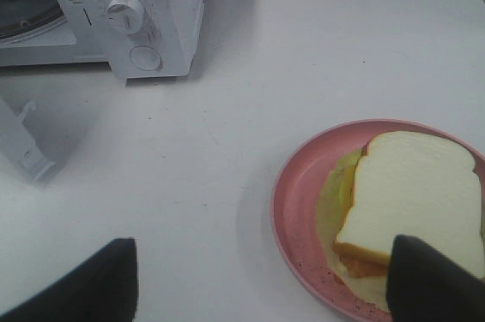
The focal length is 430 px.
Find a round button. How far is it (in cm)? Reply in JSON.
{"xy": [145, 57], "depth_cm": 50.3}
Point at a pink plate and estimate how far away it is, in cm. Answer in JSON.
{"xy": [301, 179], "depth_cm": 41.9}
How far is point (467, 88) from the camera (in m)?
0.500
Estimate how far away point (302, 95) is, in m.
0.512
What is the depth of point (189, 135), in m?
0.484
